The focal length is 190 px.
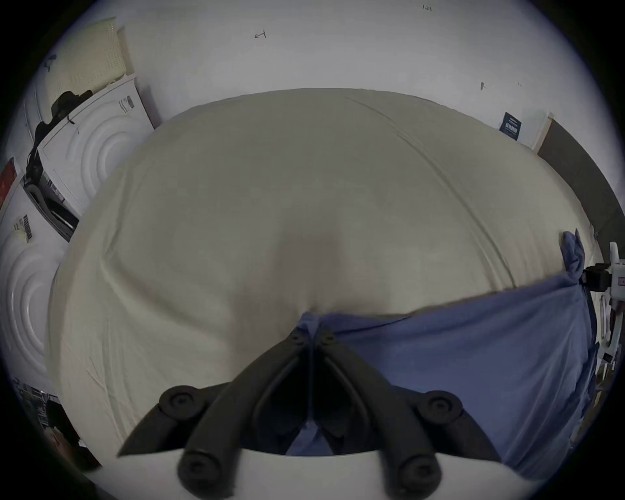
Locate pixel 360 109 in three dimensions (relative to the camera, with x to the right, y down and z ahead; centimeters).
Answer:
(10.4, -31.1, 32.3)

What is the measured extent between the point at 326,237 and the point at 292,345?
0.280 ft

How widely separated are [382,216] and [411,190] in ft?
0.184

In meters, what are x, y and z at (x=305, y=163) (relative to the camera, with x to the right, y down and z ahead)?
(-0.009, -0.101, 0.199)

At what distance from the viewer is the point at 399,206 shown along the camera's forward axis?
15.8cm

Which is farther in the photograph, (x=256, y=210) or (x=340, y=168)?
(x=340, y=168)

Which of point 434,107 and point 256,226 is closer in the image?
point 256,226

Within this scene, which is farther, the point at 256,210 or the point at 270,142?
the point at 270,142

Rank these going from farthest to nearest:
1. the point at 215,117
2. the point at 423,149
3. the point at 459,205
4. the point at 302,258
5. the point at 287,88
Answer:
1. the point at 287,88
2. the point at 215,117
3. the point at 423,149
4. the point at 459,205
5. the point at 302,258

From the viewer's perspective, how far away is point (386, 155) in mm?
206

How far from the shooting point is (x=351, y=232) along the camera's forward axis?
14.5 cm

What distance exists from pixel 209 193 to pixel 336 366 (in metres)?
0.206

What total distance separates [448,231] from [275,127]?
30.0 centimetres

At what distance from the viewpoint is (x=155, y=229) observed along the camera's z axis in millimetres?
162

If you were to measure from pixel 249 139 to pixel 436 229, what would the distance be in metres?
0.285

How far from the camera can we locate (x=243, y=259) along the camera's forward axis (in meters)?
0.137

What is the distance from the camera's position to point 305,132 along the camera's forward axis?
249 mm

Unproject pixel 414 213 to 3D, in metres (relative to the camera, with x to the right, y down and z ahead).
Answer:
(0.095, -0.035, 0.154)

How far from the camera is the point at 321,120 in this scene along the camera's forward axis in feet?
0.911

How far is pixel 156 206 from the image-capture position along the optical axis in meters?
0.184

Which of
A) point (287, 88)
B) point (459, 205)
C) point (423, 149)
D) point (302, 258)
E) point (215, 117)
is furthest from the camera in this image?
point (287, 88)

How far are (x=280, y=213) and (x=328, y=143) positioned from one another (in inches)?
5.44

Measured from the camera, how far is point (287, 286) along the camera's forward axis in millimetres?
126
